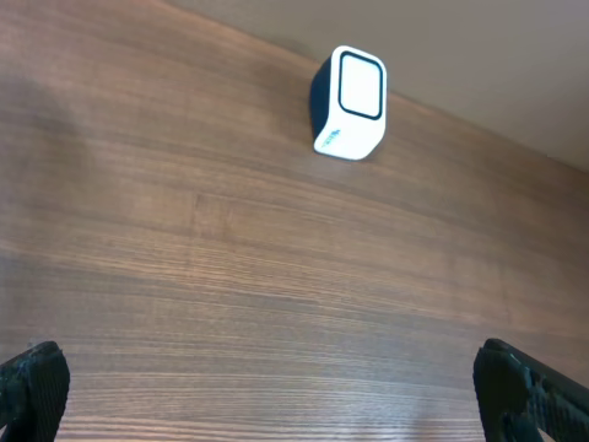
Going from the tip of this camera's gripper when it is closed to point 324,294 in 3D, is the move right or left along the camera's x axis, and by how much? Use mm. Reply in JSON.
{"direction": "right", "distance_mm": 40}

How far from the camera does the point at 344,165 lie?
558mm

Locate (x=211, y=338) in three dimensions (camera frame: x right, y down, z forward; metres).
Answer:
(-0.079, 0.112, 0.376)

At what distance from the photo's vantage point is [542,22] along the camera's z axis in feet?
1.900

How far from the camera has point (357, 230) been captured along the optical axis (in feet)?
1.713

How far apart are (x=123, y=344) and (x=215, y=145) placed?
0.799ft

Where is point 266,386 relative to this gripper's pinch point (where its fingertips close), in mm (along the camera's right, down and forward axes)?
(-21, 126, 289)

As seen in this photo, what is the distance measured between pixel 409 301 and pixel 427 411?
128 millimetres

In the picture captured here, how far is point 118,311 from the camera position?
1.136 ft

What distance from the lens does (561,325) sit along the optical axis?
0.645 meters

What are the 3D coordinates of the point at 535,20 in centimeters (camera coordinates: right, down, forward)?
(33.9, -28.3, 57.5)

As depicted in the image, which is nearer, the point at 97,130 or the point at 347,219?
the point at 97,130

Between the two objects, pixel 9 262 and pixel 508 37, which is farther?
pixel 508 37

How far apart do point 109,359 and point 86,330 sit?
31 mm

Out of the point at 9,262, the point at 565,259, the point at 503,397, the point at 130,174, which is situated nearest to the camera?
the point at 503,397

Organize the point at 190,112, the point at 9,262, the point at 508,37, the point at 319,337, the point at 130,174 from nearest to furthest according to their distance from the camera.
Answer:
the point at 9,262
the point at 130,174
the point at 319,337
the point at 190,112
the point at 508,37

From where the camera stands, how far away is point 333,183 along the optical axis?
534 millimetres

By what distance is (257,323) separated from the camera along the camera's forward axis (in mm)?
404

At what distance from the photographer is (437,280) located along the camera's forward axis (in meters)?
0.553

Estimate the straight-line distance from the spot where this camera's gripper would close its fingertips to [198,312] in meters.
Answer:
0.304

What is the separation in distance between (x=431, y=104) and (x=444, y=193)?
18.6 cm

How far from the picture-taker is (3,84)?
377 millimetres

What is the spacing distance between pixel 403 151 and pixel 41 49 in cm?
50.2

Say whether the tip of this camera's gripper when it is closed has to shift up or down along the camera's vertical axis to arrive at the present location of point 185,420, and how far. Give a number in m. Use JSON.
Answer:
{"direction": "down", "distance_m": 0.139}

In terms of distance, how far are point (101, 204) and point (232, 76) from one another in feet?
0.836

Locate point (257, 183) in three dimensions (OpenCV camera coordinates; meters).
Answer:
(-0.045, -0.045, 0.475)

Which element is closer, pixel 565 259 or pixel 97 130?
pixel 97 130
